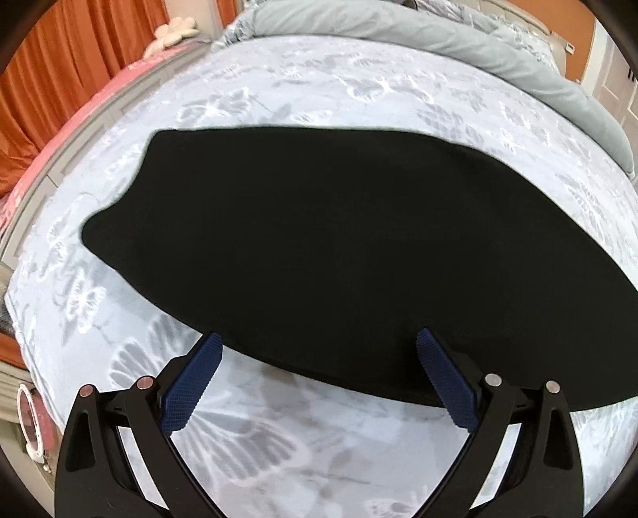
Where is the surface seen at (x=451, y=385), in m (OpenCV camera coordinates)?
(0.051, 0.048, 0.074)

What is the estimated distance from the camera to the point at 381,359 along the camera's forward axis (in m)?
0.125

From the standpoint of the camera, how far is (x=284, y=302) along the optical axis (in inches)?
5.54

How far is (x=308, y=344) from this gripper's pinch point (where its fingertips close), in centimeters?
1.4

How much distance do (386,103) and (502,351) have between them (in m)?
0.322

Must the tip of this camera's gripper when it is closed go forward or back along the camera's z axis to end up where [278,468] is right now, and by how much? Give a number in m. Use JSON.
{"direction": "back", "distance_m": 0.027}

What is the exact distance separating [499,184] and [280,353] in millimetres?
211

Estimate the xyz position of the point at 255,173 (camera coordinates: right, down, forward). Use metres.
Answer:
(-0.046, -0.065, 0.174)

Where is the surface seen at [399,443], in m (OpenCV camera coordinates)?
(0.048, 0.108, 0.108)

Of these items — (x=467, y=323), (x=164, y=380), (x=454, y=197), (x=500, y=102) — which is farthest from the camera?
(x=500, y=102)

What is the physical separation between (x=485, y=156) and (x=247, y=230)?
0.210 meters

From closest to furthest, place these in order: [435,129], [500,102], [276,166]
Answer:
[276,166], [435,129], [500,102]

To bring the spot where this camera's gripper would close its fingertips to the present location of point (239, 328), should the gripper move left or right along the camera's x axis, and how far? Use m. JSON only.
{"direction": "left", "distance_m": 0.046}

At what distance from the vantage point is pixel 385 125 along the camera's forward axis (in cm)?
25.0

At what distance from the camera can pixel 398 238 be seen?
0.485 ft

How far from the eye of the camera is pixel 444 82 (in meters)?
0.346

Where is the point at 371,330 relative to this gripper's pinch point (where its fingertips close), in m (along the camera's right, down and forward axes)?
(0.031, 0.006, 0.001)

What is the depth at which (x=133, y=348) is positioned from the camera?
0.457ft

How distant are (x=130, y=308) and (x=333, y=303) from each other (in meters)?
0.163

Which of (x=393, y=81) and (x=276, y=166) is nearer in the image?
(x=276, y=166)

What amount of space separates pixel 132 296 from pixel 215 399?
112mm

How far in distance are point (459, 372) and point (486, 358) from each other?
7.4cm

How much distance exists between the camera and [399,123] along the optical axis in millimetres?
254

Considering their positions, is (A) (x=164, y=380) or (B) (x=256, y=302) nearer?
(A) (x=164, y=380)

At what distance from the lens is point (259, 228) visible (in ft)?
0.517

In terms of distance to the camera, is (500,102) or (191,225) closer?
(191,225)

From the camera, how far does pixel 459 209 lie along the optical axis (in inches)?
5.94
